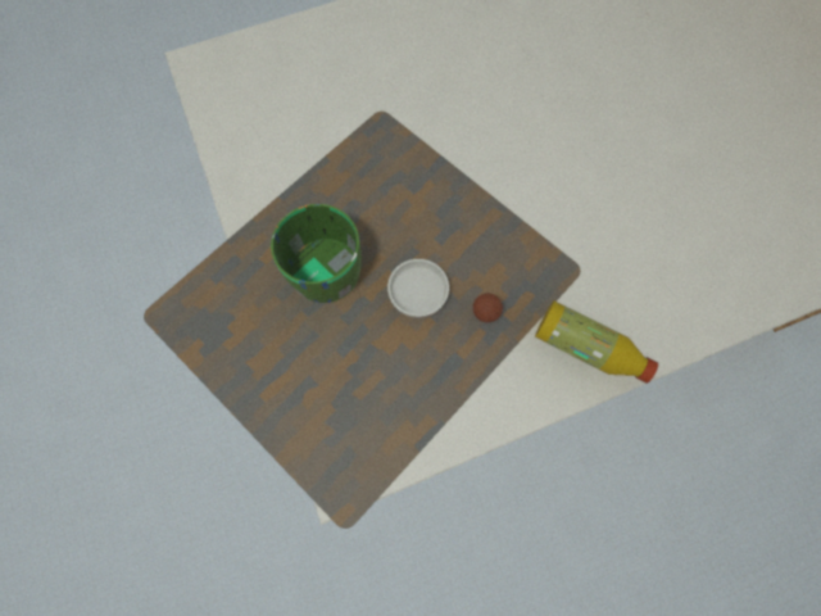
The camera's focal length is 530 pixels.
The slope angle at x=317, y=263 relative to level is 0 degrees.
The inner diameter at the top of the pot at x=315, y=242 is 101 mm.
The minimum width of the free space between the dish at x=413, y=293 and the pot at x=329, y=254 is 40 mm.
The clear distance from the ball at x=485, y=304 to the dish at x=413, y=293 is 34 mm.
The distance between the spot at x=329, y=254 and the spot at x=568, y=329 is 328 mm.
